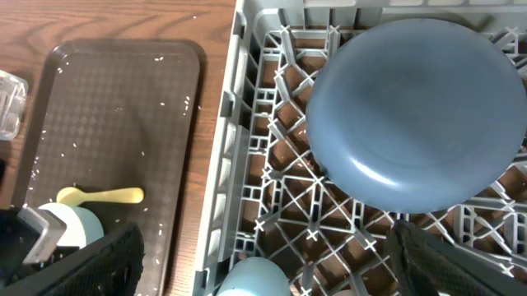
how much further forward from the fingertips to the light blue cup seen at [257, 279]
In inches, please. roughly 4.2 inches
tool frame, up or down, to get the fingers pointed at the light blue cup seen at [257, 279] down
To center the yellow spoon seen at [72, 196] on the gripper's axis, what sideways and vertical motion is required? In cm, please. 30.2 centimeters left, then 17.6 centimeters down
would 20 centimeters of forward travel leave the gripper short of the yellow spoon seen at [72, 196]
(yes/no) yes
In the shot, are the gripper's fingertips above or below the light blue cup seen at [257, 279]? above
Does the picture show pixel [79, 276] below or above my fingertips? below
